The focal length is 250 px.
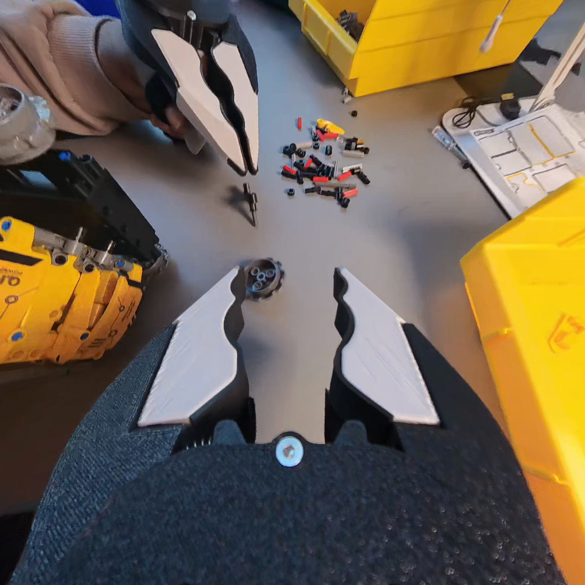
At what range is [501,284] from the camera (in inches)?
6.28

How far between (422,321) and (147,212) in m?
0.273

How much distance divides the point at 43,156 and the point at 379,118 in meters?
0.334

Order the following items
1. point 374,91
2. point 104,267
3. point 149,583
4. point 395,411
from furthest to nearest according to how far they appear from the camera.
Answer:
point 374,91 > point 104,267 > point 395,411 > point 149,583

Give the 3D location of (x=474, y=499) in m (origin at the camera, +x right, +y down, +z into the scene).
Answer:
(0.036, 0.040, 0.048)

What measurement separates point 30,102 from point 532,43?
63.6 cm

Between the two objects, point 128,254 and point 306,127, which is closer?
point 128,254

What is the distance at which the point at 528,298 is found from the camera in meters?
0.207

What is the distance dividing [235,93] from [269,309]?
16.6cm

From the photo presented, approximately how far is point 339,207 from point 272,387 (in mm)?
181

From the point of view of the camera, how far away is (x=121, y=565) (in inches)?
1.49

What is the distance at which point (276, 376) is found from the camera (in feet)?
0.602

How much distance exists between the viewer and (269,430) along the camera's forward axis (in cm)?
16.9

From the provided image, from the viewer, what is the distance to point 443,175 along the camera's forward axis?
0.269m

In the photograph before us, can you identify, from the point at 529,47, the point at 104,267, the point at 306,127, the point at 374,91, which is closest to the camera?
the point at 104,267

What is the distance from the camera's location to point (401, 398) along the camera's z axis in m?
0.066

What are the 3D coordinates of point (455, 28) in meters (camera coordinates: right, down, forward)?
(0.189, -0.305, 0.283)

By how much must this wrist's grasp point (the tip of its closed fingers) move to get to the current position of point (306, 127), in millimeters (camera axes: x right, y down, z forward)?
(17, -187, 146)

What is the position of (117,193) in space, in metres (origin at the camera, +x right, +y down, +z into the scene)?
(-0.104, -0.059, 0.146)

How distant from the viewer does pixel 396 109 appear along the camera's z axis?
0.314 m

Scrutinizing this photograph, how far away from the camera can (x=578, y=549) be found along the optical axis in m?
0.113

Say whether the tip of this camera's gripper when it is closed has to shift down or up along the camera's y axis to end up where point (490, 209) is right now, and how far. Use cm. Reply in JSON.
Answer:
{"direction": "up", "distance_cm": 7.1}

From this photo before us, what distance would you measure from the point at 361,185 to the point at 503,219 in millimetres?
146

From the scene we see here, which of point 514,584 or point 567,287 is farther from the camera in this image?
point 567,287

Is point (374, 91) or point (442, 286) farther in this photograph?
point (374, 91)

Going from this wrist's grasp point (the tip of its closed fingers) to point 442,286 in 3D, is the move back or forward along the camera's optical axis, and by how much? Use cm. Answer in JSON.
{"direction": "forward", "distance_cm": 6.3}

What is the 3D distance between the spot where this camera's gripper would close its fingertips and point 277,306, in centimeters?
6.1
